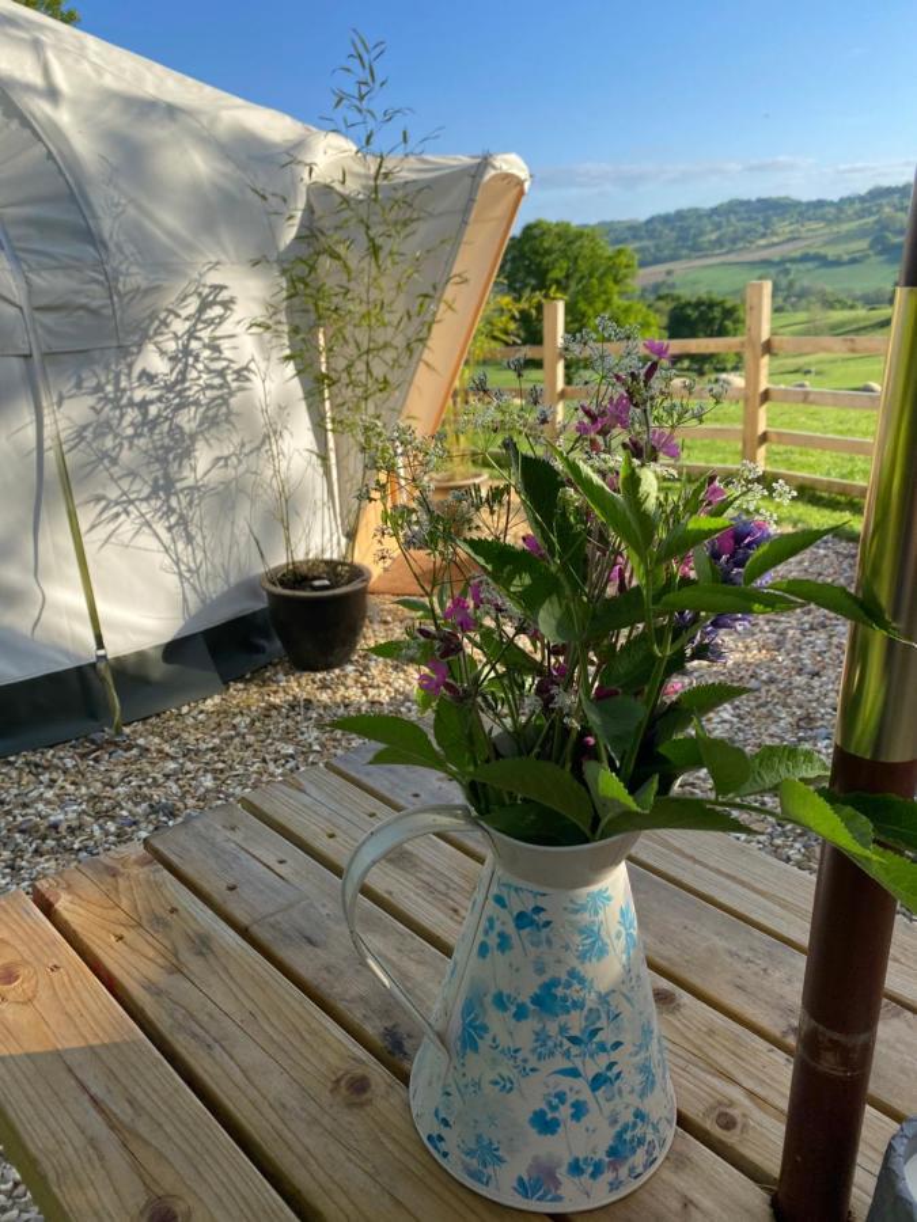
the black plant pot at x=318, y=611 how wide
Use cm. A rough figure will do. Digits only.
32
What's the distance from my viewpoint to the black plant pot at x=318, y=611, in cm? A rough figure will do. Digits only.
400
